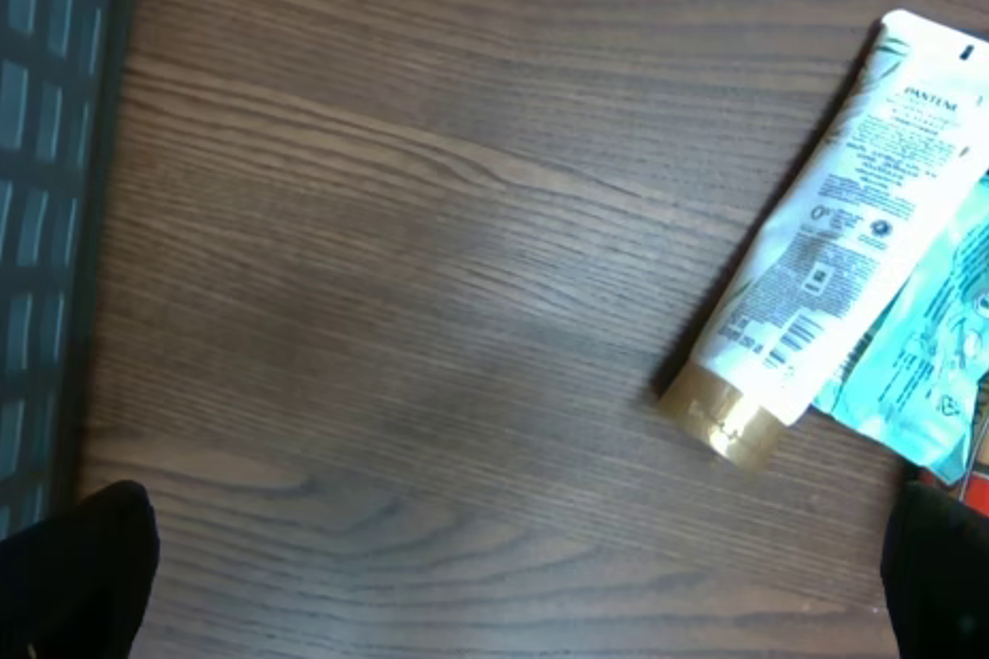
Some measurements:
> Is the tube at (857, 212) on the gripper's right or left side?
Right.
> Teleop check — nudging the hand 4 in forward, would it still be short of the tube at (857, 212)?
Yes.
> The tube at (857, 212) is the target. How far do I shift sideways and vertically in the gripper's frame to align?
Right by 5.7 in, down by 1.1 in.
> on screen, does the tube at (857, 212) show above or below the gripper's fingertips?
Above.
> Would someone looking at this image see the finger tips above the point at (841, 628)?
Yes.
